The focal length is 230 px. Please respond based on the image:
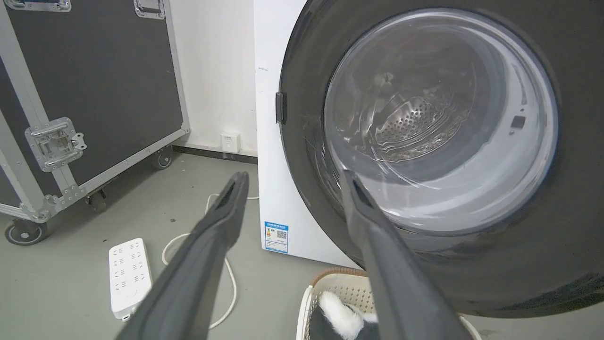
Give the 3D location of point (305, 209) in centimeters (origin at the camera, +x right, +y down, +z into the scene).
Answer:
(1.2, 11.5, 58.6)

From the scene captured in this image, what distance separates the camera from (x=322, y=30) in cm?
38.2

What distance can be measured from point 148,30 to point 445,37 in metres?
1.023

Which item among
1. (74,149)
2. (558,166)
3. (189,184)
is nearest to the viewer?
(558,166)

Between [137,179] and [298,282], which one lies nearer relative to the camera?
[298,282]

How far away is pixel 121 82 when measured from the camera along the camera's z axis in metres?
0.806

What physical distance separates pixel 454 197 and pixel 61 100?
3.447 feet

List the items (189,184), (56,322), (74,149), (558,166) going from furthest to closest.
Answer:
(189,184)
(74,149)
(56,322)
(558,166)

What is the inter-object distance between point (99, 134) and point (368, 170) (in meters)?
0.867

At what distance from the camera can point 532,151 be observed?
409 millimetres

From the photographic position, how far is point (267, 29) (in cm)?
41.9

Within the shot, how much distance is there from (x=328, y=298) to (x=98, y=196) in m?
0.904

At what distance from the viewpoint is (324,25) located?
0.379 meters

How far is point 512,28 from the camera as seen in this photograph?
1.105 feet

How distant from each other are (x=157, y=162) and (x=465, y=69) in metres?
1.248

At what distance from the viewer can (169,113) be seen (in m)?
1.077

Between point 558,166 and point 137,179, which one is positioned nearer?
point 558,166

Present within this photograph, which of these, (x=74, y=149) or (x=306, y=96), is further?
(x=74, y=149)

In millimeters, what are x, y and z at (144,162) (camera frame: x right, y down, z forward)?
(-817, -11, 1191)

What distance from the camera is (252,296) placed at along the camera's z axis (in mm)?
593

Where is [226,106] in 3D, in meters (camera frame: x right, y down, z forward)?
(-0.366, -0.286, 1.133)

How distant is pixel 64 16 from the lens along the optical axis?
58.5 centimetres

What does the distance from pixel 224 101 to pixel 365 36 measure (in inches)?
34.47
